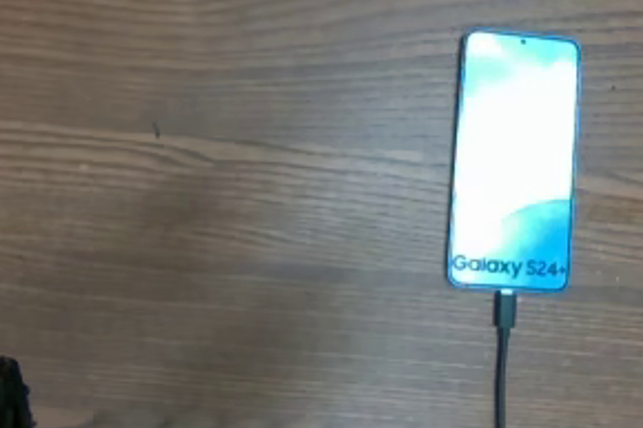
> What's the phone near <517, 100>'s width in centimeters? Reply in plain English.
My estimate is 7.6cm.
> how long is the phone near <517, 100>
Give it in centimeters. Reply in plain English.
Maybe 15.7cm.
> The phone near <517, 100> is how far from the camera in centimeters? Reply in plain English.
That's 44.8cm.
